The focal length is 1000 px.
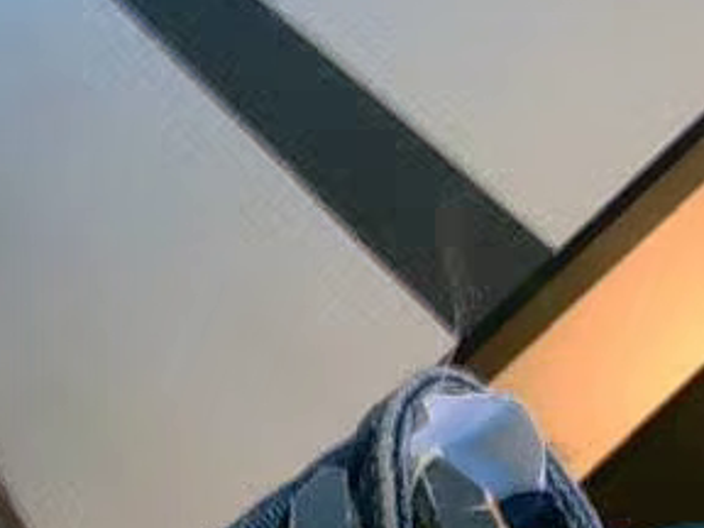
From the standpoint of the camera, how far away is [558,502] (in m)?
0.118

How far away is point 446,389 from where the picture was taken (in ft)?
0.381

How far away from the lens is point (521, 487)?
11.7cm

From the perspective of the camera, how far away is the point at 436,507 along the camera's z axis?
0.092 meters

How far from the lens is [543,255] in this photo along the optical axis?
1574mm

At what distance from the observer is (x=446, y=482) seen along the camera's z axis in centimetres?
9.7
